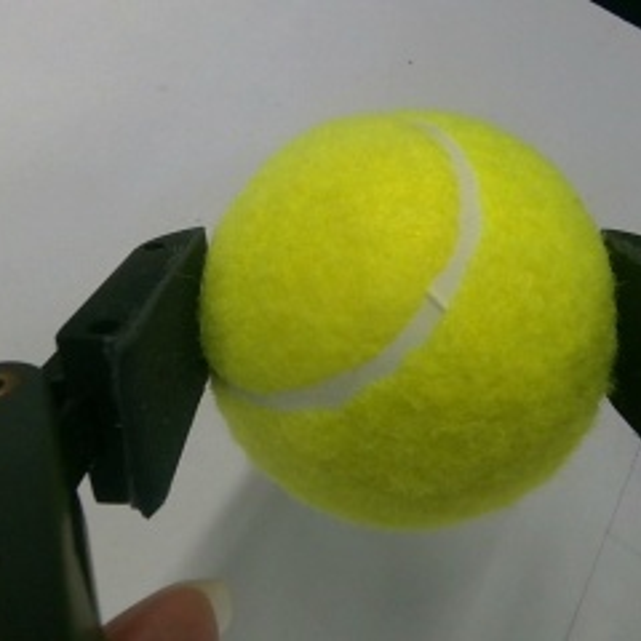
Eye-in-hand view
- How wide is the yellow-green tennis ball seen at <407, 289> from the gripper's point of view (m)? Roughly is fine. Tell me briefly.
- Just about 0.07 meters.
- How far off is the yellow-green tennis ball seen at <407, 289> from whoever took this picture (m)? Roughly is fine. Tell me briefly.
- 0.08 meters or so.
